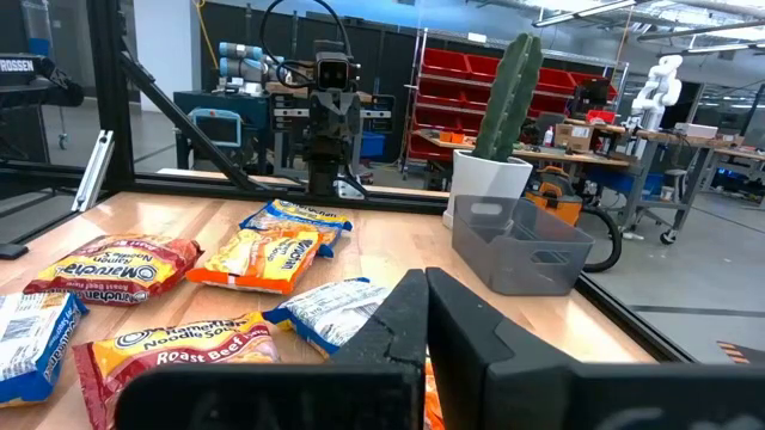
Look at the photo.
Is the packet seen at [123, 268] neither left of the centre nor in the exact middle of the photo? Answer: No.
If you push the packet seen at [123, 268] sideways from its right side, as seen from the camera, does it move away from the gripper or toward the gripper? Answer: Away from the gripper.
